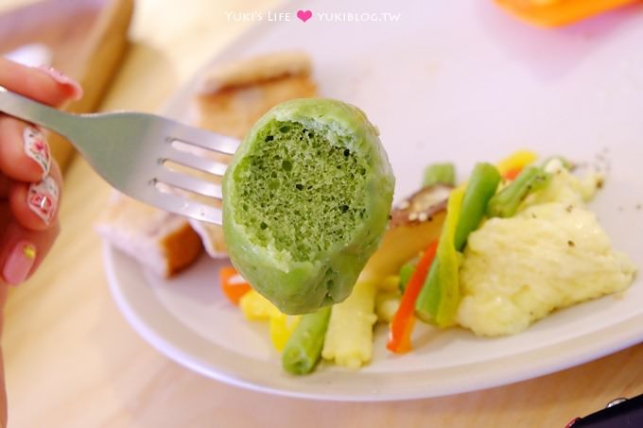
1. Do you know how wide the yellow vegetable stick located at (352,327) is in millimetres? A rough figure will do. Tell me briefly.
I'd say 15 millimeters.
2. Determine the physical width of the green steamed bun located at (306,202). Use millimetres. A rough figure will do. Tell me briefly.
About 46 millimeters across.
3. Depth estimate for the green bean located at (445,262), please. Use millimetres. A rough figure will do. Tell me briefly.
Approximately 344 millimeters.
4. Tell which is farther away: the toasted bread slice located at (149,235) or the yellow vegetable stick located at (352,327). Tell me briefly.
I'd go with the toasted bread slice.
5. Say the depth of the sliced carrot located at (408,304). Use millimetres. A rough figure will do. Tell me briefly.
Roughly 351 millimeters from the viewpoint.
